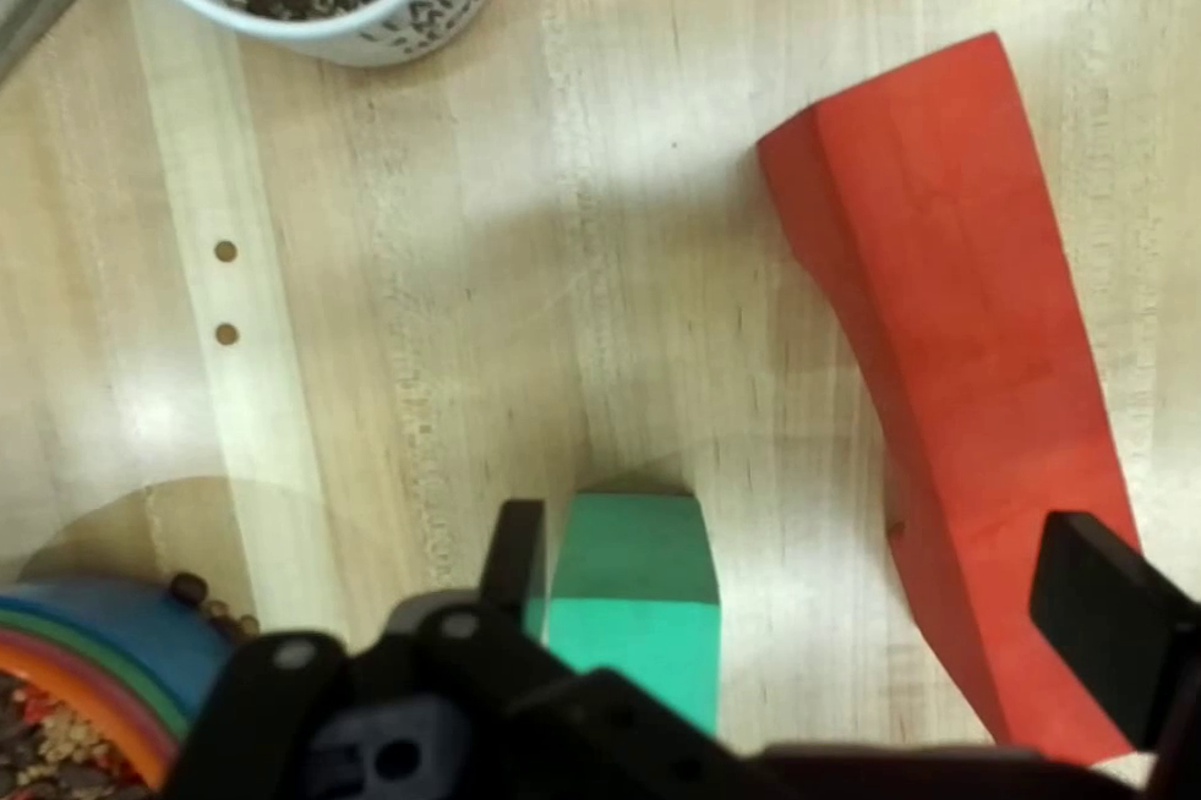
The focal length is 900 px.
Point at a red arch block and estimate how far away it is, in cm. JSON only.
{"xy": [902, 169], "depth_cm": 16.4}
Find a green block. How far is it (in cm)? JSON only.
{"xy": [636, 595], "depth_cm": 19.0}
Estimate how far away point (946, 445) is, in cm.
17.8
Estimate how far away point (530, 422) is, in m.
0.254
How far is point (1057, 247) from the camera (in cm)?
16.8
